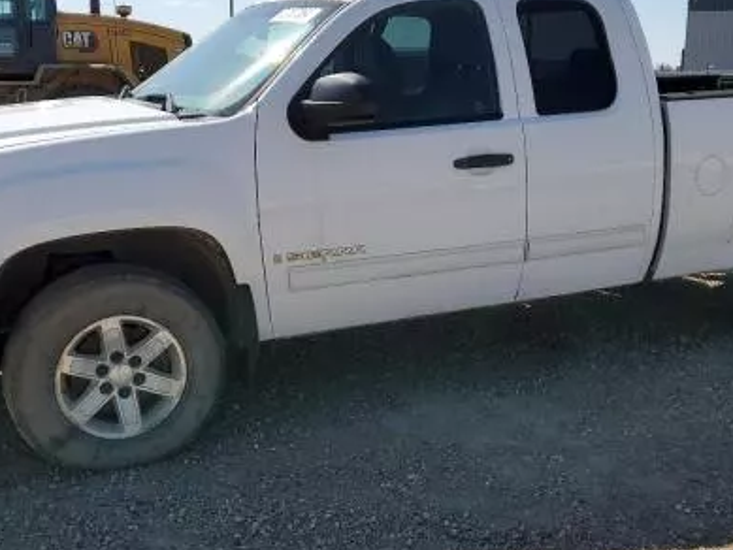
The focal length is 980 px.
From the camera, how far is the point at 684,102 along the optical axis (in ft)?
16.7

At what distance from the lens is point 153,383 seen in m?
4.15

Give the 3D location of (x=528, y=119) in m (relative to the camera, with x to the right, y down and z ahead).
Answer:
(0.78, -0.75, 4.66)

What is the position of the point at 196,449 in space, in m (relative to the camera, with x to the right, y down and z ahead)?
(-0.74, 0.76, 4.31)

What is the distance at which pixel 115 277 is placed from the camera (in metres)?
4.00

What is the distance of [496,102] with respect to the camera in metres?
4.64

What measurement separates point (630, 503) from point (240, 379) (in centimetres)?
216

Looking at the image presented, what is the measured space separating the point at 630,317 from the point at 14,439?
12.3 feet

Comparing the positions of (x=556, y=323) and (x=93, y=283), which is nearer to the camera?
(x=93, y=283)

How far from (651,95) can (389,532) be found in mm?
2705

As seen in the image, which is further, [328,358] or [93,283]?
[328,358]

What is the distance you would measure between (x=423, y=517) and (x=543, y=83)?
2.23m

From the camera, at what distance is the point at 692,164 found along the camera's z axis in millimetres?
5091

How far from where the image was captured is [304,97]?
4245 millimetres

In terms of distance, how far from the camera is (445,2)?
4.68 metres

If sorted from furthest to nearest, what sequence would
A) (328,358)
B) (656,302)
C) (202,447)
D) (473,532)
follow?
(656,302) > (328,358) > (202,447) > (473,532)

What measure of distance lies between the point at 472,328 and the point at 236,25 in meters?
2.25

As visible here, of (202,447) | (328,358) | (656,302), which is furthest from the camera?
(656,302)

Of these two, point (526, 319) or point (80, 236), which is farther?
point (526, 319)

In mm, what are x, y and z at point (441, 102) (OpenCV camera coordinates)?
(354, -809, 4564)

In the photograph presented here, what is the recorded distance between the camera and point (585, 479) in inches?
158

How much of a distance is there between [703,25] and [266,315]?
5517 centimetres

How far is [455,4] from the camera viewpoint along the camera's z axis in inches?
185
